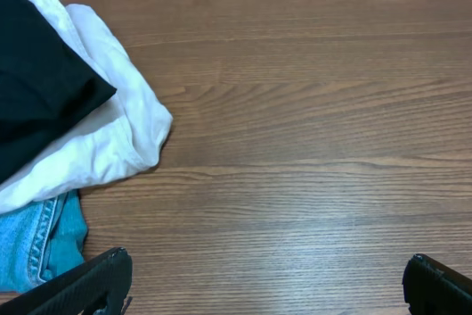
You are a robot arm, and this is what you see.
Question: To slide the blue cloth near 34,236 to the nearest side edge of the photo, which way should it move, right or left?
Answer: left

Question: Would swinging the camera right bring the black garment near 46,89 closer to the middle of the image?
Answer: no

